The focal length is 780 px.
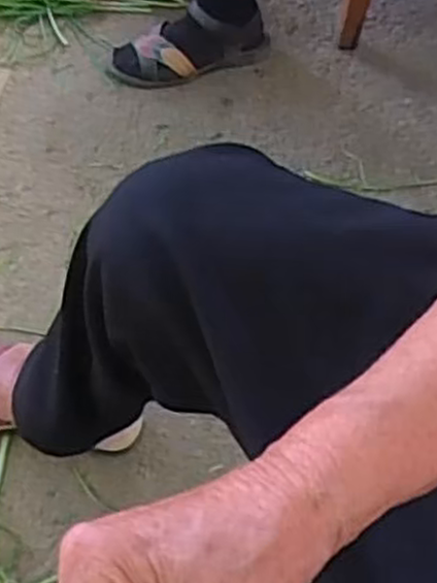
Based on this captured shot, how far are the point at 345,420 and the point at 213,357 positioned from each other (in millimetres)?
141

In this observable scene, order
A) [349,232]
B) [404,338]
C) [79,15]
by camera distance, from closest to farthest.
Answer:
1. [404,338]
2. [349,232]
3. [79,15]

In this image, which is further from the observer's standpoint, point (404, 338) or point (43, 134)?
point (43, 134)

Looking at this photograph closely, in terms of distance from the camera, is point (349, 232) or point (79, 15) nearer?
point (349, 232)

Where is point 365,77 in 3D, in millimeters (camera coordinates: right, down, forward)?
(218, -317, 1153)

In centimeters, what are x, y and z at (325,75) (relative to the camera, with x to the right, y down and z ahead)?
(16.0, -32.4, 116.5)

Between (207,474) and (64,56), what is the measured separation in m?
0.686

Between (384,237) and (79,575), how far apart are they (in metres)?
0.234

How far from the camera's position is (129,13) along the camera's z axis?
1225 mm

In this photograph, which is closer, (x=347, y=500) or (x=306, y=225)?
(x=347, y=500)

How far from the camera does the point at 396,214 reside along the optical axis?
17.12 inches

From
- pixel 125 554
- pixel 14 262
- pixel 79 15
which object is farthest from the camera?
pixel 79 15

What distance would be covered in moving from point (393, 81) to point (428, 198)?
9.03 inches

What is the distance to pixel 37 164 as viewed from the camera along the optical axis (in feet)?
3.470

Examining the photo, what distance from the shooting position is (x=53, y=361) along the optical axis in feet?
2.066

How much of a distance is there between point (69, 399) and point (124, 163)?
48.9 cm

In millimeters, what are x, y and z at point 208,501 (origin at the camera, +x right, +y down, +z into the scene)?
(-4, 72, 274)

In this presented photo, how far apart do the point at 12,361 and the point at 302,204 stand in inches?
19.10

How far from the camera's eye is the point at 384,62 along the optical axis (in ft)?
3.870

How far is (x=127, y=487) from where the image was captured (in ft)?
2.696

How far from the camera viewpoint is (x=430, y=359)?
0.298 metres

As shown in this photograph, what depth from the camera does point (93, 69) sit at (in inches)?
45.54

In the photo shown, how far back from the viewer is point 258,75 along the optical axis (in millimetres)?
1158
